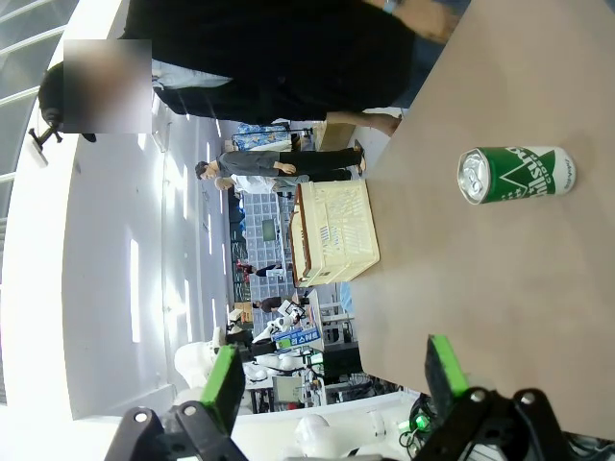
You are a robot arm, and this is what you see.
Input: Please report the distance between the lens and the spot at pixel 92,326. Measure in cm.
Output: 300.6 centimeters
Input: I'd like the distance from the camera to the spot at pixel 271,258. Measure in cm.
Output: 575.1 centimeters
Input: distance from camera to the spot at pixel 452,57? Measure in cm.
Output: 49.3 centimeters
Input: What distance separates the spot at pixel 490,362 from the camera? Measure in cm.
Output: 49.1 centimeters
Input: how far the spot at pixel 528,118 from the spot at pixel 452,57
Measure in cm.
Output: 21.7 centimeters
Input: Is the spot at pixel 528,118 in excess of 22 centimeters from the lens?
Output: Yes
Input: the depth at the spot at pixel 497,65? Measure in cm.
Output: 38.2 centimeters
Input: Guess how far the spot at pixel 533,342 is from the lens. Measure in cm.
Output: 38.1 centimeters
